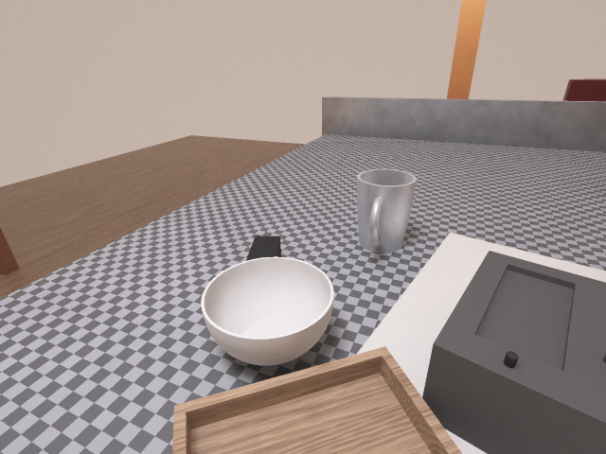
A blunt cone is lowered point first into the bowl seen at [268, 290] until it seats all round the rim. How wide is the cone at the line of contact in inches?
around 4.0 in
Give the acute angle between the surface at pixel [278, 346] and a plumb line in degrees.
around 5°
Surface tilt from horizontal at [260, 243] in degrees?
around 0°
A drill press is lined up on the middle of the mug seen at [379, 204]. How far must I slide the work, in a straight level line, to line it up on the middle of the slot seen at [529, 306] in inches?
around 8.7 in
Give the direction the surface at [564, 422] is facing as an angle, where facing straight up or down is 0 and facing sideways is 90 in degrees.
around 90°
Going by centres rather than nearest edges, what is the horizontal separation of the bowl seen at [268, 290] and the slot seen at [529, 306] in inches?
around 7.4 in
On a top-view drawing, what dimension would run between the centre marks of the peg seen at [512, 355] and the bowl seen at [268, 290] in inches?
around 6.7 in
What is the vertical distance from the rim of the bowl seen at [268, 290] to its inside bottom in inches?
around 2.0 in
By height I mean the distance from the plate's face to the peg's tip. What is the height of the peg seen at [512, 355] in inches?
around 0.3 in
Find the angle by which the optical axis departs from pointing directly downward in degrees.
around 64°
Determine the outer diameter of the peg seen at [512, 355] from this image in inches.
around 0.2 in
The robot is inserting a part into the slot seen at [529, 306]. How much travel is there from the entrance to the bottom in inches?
around 0.2 in
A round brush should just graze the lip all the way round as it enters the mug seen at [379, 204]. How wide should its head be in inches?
around 2.5 in
